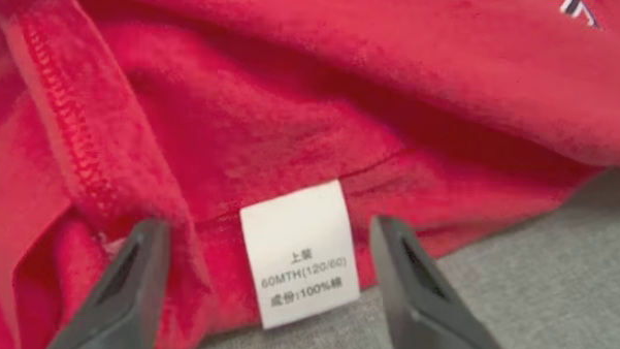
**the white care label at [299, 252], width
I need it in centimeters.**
Around 2.5cm

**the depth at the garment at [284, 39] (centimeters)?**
Around 11.2cm

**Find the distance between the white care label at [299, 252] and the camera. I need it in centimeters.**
Around 11.8cm

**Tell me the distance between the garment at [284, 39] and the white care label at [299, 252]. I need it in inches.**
Around 1.9in

